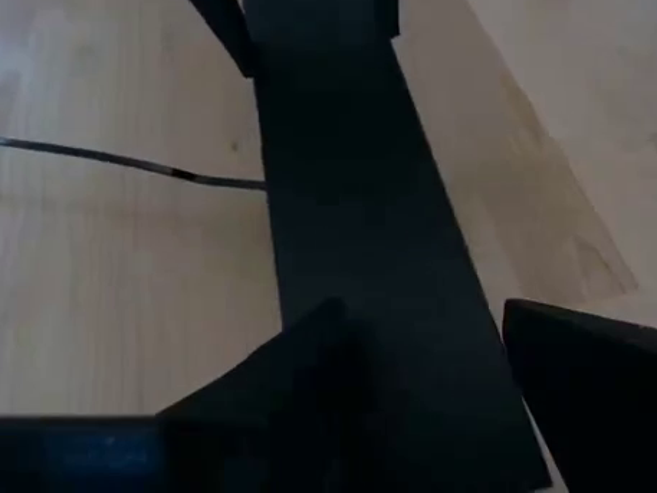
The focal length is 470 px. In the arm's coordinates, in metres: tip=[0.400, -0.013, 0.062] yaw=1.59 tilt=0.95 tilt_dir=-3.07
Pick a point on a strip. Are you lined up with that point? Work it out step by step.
Strip: at (355, 263)
Going straight down, the gripper lands at: (431, 319)
Gap right in the image ≈ -0.018 m
Gap up in the image ≈ 0.012 m
Image right, in the arm's axes = (cos(yaw), sin(yaw)) = (cos(1.59), sin(1.59)) = (-0.019, 1.000)
Image up, in the arm's axes = (-sin(yaw), cos(yaw)) = (-1.000, -0.019)
Move = gap right * image right + gap up * image up = -0.018 * (-0.019, 1.000) + 0.012 * (-1.000, -0.019) = (-0.012, -0.018) m
Target = tip + move = (0.400, -0.013) + (-0.012, -0.018) = (0.388, -0.031) m
Distance to move = sqrt((-0.012)^2 + (-0.018)^2) = 0.022 m
Lined up (within 0.02 m)? 0.022 >= 0.02, so no
